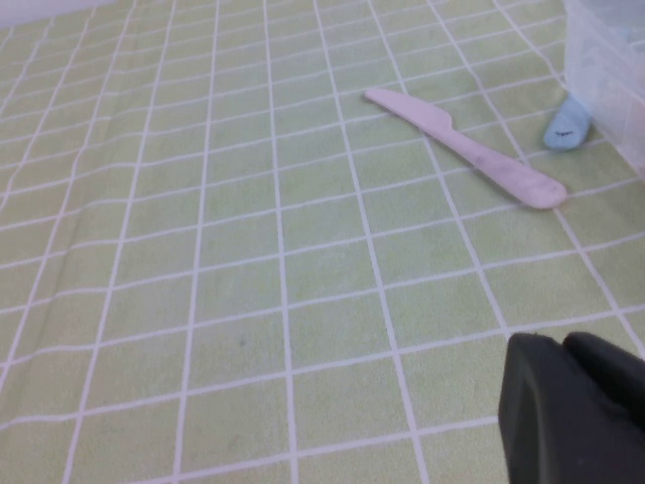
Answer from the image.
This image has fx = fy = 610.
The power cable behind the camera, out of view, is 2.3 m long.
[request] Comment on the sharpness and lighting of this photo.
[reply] Slightly soft, with dim, even lighting.
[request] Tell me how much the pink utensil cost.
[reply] I can't tell its price from a photo.
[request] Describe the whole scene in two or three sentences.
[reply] A pale green surface with a grid of white lines fills most of the view. A pink plastic-looking knife lies toward the upper right, near a small blue item and a whitish object that is cut off by the right edge. Dark gripper fingers show in the lower right corner.
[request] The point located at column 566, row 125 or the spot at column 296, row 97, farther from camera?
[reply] The spot at column 296, row 97
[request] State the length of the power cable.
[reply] The power cable is 2.3 m long.
